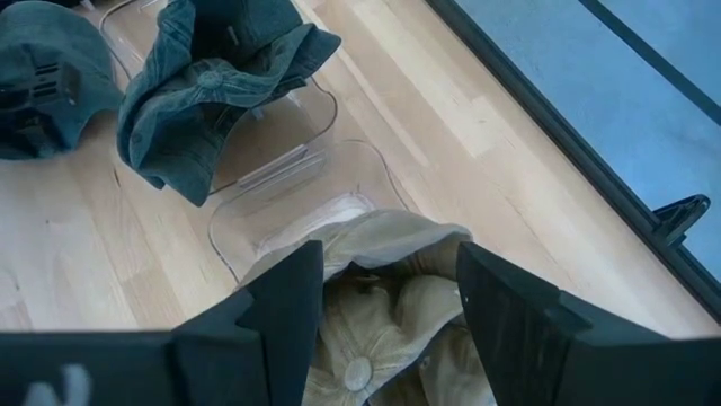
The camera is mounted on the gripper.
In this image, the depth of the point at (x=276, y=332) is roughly 6.4 cm.
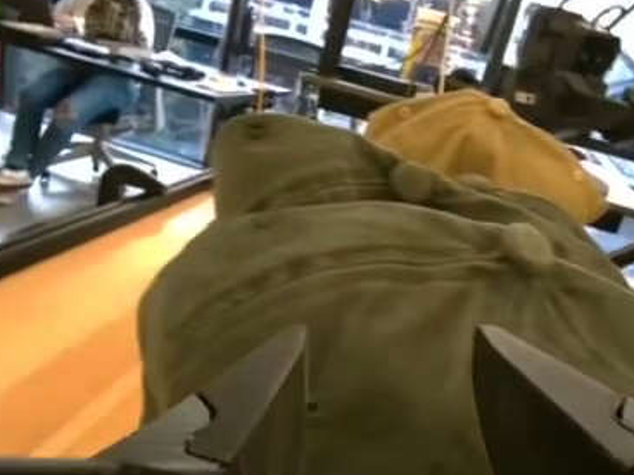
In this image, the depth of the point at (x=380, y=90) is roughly 126.6 cm.
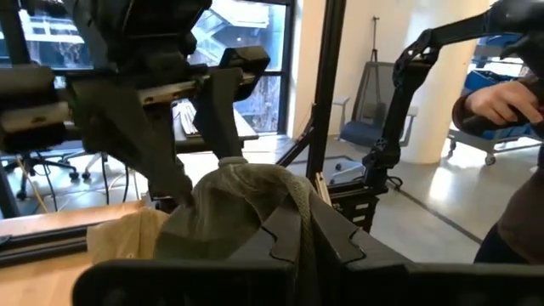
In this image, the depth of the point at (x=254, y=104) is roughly 389.6 cm.
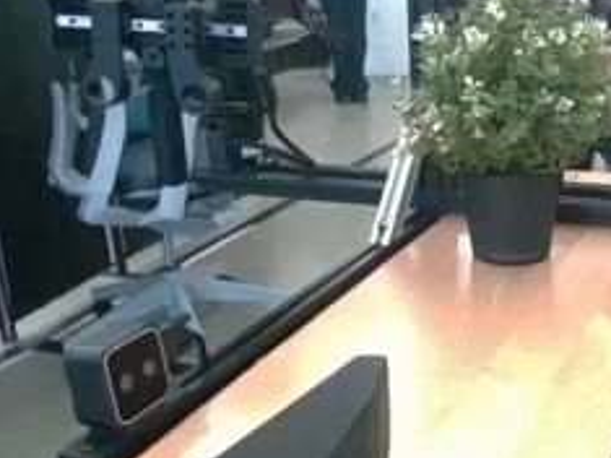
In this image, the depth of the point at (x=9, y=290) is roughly 268.7 cm.
